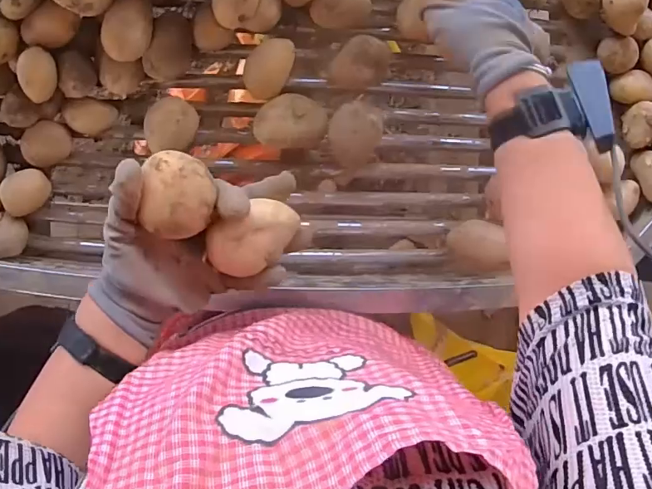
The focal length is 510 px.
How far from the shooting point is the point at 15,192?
46.1 centimetres

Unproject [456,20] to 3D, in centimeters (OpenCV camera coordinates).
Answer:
(10.3, -17.6, 36.5)

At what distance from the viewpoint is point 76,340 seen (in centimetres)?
35.5

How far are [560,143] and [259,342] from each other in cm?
24.7

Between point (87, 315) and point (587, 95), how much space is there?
0.42m

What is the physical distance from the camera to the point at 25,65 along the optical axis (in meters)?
0.40

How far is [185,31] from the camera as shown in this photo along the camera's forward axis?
452 mm

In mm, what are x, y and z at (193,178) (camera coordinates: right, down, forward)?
(-89, -42, 334)

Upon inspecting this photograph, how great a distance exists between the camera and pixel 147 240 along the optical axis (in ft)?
1.17

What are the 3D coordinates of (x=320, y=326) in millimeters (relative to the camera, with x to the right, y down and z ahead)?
(-5, 69, 422)

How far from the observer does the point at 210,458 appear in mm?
229

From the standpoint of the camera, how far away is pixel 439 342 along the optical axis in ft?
3.38

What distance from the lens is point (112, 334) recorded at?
36.9 centimetres

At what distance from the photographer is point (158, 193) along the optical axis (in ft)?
1.08
